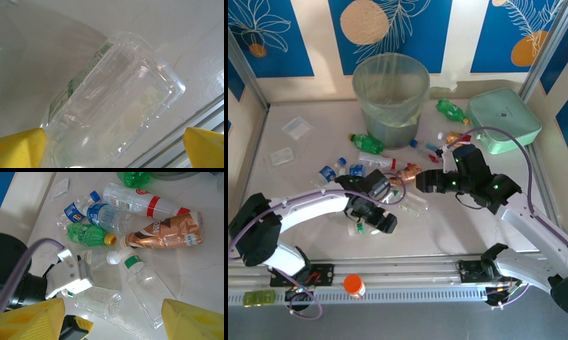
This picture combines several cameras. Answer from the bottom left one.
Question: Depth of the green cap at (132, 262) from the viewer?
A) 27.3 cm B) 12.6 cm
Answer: A

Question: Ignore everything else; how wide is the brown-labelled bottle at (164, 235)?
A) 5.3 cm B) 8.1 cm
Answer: A

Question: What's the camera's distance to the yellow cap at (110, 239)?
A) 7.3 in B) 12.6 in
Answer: B

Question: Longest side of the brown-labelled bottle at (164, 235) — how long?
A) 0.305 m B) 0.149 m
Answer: B

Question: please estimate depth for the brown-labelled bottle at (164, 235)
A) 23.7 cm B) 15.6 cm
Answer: A

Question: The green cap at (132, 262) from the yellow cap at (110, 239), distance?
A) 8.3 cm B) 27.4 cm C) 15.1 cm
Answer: A

